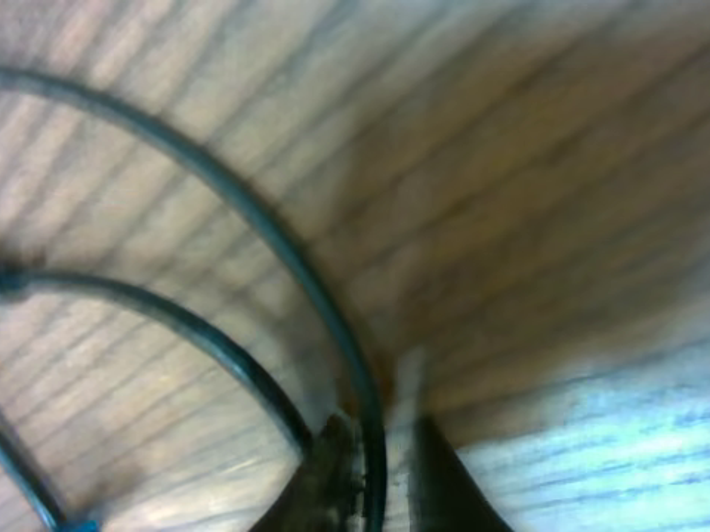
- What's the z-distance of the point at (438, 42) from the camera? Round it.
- roughly 7 cm
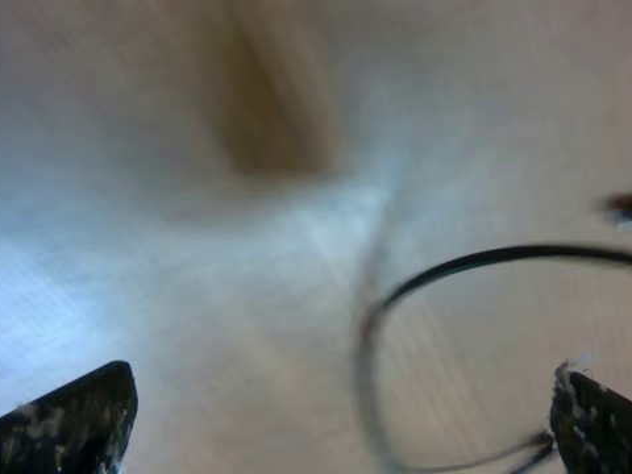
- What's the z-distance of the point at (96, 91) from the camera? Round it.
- roughly 13 cm
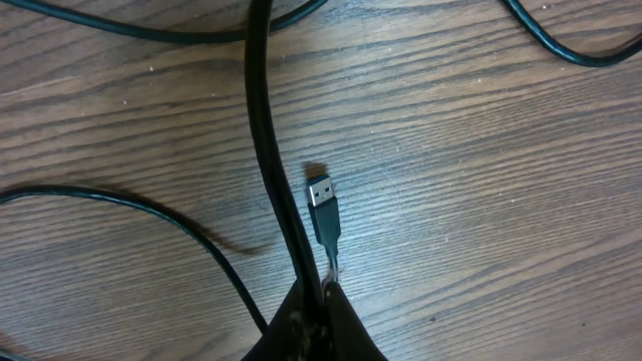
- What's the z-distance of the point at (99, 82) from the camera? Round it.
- roughly 14 cm
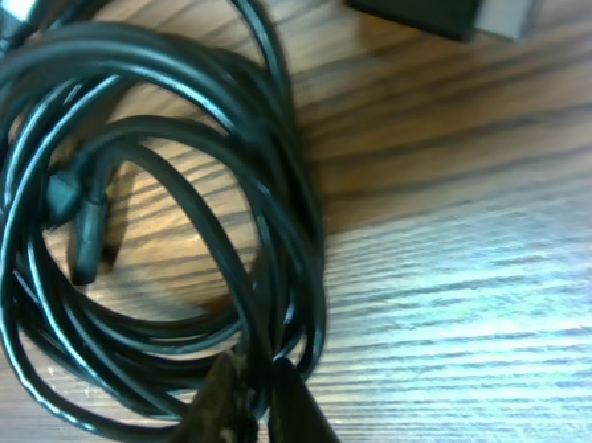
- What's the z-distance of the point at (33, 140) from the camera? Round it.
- roughly 12 cm
